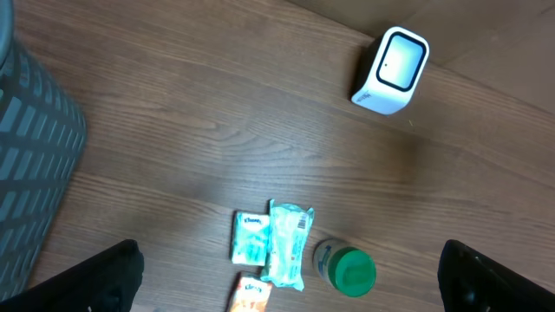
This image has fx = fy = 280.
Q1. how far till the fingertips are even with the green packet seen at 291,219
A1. Looks like 28.4 cm.

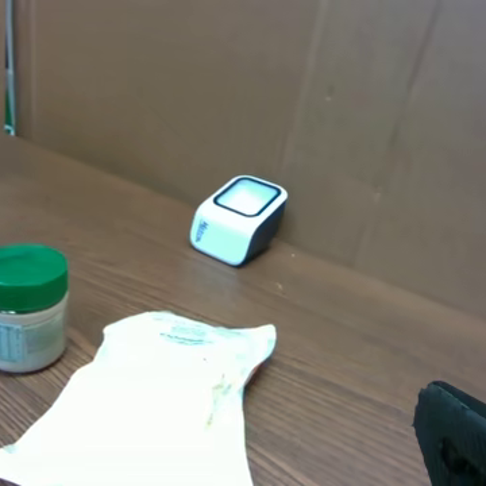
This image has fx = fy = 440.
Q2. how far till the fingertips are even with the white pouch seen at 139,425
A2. Looks like 14.0 cm.

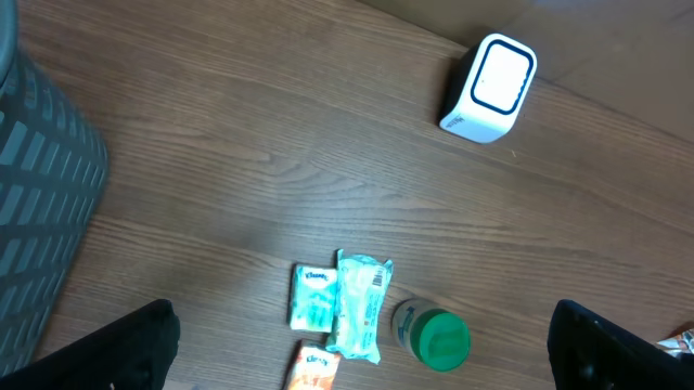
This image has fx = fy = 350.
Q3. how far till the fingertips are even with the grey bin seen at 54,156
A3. Looks like 17.7 cm.

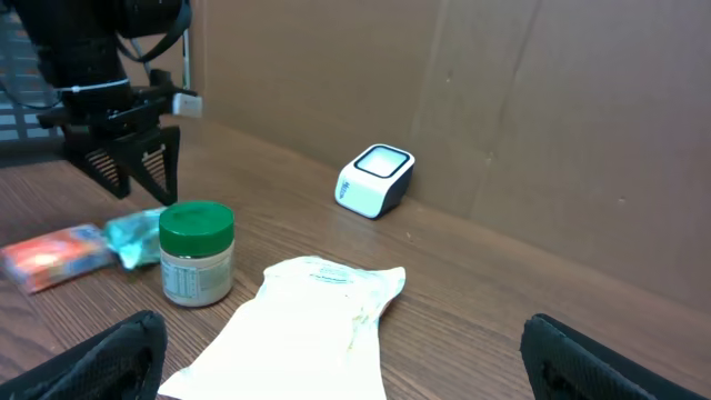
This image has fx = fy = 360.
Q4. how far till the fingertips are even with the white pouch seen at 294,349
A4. Looks like 14.1 cm.

